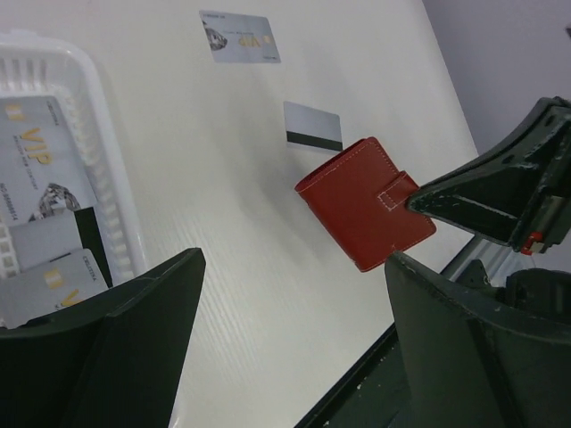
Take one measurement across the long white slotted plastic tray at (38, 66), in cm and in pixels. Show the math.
Physical size ≈ 14.6 cm
Opposite edges: (16, 30), (141, 236)
Size in pixels = sqrt((141 - 16)^2 + (236 - 30)^2) = 241 px
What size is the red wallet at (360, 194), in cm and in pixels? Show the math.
Physical size ≈ 10.1 cm
Opposite edges: (332, 158), (404, 249)
Size in pixels = sqrt((404 - 332)^2 + (249 - 158)^2) = 116 px
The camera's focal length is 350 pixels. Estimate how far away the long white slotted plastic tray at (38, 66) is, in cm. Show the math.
Distance from the camera = focal length * physical size / size in pixels = 350 * 14.6 / 241 = 21.2 cm
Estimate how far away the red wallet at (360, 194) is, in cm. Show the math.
Distance from the camera = focal length * physical size / size in pixels = 350 * 10.1 / 116 = 30.5 cm
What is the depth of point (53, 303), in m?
0.223
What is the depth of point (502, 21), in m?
0.597
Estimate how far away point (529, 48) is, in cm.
58.6
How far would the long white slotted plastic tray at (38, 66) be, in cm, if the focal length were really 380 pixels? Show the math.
Distance from the camera = focal length * physical size / size in pixels = 380 * 14.6 / 241 = 23.0 cm
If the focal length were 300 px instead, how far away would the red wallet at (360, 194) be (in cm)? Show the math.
Distance from the camera = focal length * physical size / size in pixels = 300 * 10.1 / 116 = 26.1 cm
